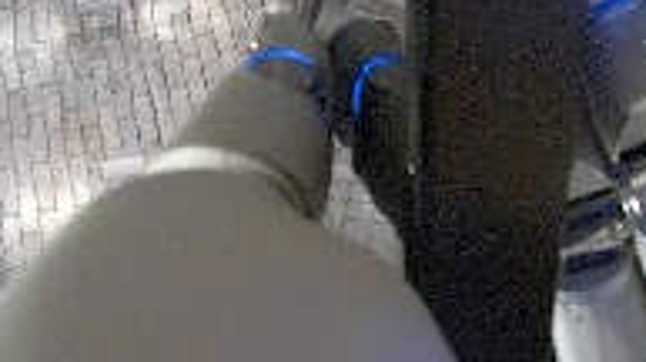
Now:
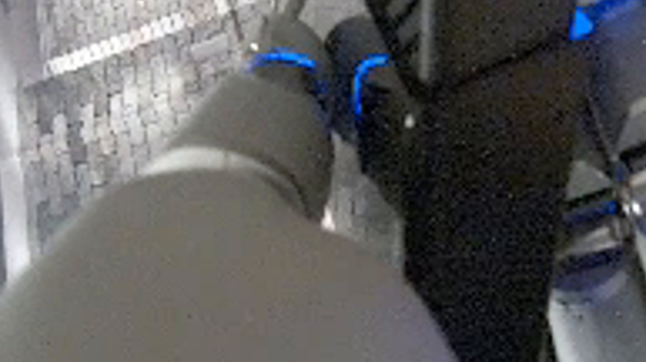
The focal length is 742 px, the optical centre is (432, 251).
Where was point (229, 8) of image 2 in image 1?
out of view
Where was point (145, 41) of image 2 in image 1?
out of view
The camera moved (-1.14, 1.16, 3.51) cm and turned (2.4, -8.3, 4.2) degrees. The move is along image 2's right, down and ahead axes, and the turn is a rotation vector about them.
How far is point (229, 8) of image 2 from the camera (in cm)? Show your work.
Same point in image 1: out of view, so can't triangulate
Depth by eye ~ 64.1 cm
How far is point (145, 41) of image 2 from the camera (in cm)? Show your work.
Same point in image 1: out of view, so can't triangulate
Depth by eye ~ 66.5 cm
